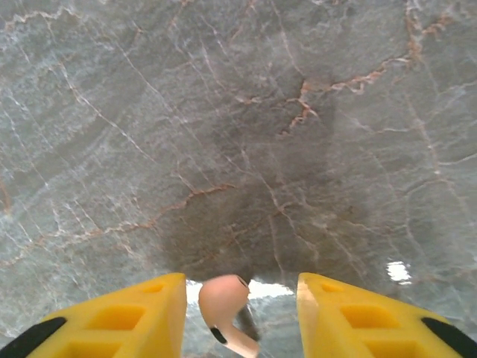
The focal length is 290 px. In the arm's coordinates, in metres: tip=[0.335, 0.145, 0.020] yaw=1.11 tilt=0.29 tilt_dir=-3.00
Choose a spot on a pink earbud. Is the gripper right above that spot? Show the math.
Pink earbud: pixel (222, 302)
Going straight down, the gripper lands at: (243, 284)
Offset right in the picture ≈ -0.006 m
Offset up in the picture ≈ -0.004 m
Picture right, in the arm's axes = (cos(yaw), sin(yaw)) = (cos(1.11), sin(1.11)) = (0.445, 0.896)
Picture up, in the arm's axes = (-sin(yaw), cos(yaw)) = (-0.896, 0.445)
Move = offset right * picture right + offset up * picture up = -0.006 * (0.445, 0.896) + (-0.004) * (-0.896, 0.445) = (0.001, -0.007) m
Target = tip + move = (0.335, 0.145) + (0.001, -0.007) = (0.336, 0.138) m
Distance to move = sqrt(0.001^2 + (-0.007)^2) = 0.007 m
Lined up (within 0.02 m)? 0.007 < 0.02, so yes
